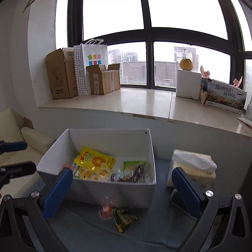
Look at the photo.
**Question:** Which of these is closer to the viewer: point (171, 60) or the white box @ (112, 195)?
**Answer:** white box @ (112, 195)

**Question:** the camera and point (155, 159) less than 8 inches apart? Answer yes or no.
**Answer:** No

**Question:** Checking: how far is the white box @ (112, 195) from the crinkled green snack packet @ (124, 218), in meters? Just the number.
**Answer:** 0.063

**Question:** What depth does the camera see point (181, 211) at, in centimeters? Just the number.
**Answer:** 22.5

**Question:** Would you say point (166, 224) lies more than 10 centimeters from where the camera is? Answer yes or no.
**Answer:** Yes

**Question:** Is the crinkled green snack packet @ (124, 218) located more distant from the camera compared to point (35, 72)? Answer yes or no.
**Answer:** No

